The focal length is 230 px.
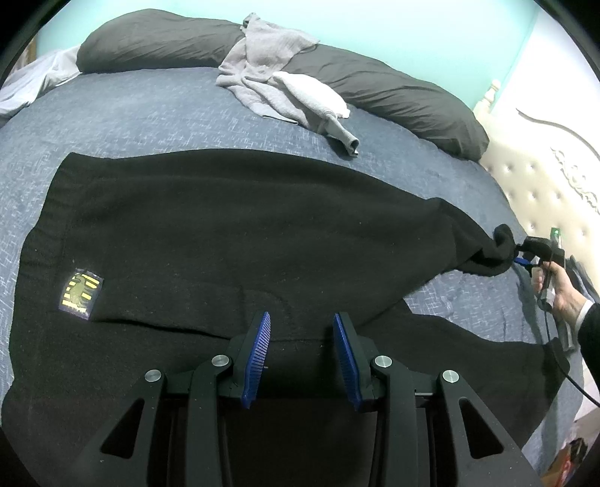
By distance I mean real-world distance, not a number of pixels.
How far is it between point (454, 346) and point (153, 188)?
0.305 metres

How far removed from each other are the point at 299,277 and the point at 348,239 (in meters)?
0.060

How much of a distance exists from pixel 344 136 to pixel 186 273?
317 millimetres

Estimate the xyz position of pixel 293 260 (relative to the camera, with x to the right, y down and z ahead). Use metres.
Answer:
(-0.006, 0.006, 0.169)

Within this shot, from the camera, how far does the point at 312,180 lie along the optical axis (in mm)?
225

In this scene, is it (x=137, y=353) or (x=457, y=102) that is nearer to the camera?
(x=137, y=353)

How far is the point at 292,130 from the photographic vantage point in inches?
13.99

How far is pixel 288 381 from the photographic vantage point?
0.116 metres

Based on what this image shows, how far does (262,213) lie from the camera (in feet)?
0.595

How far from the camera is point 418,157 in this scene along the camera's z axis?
554mm

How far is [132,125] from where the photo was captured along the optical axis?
0.774 ft

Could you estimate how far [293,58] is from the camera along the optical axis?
53.6 cm

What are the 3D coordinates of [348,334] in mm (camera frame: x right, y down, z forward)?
(21, 36, 95)

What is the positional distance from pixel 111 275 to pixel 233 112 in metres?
0.340

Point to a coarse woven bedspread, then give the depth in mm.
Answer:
(149,112), 271 mm

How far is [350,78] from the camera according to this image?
0.597 m

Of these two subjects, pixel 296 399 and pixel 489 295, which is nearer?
pixel 296 399

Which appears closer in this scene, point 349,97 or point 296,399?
point 296,399
